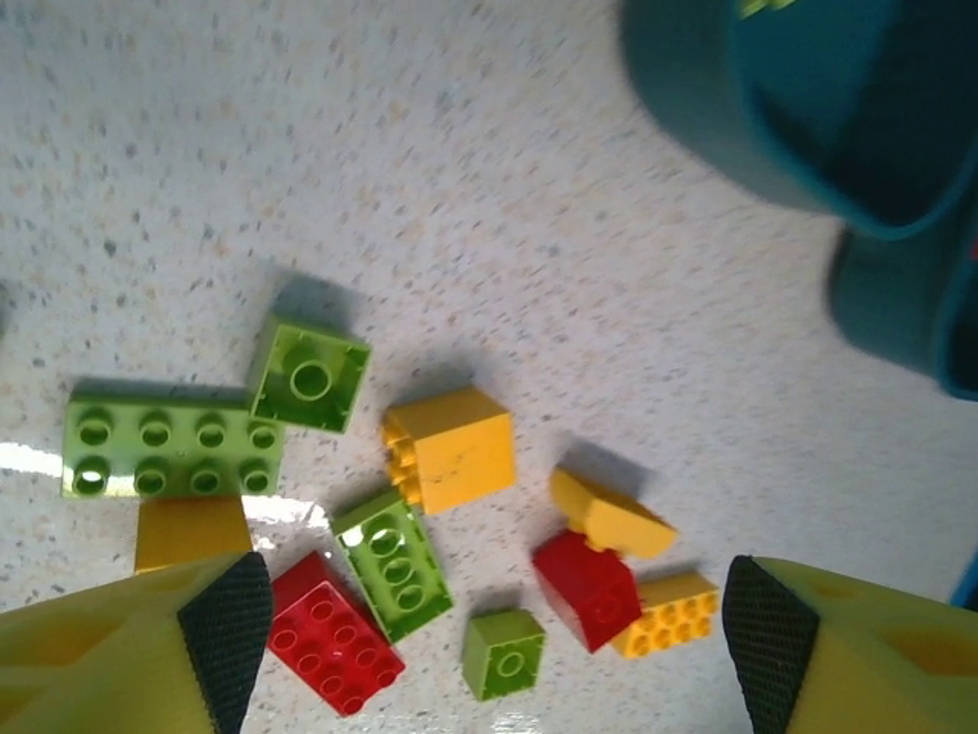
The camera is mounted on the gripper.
Moving the yellow brick at (616,523) only sideways to close the gap with the long green brick at (382,535), does it go left or right?
left
If you crop this photo a little at a time from the top edge, which of the small green cube at (505,641) or the yellow brick at (616,523) gets cut off first?
the yellow brick
Sweeping your gaze down the frame from its upper edge, which would you notice first, the yellow lego at (450,442) or the small green cube at (505,641)?
the yellow lego
Would pushing the yellow brick at (616,523) toward the gripper mean moving it rightward in the camera's view?
no
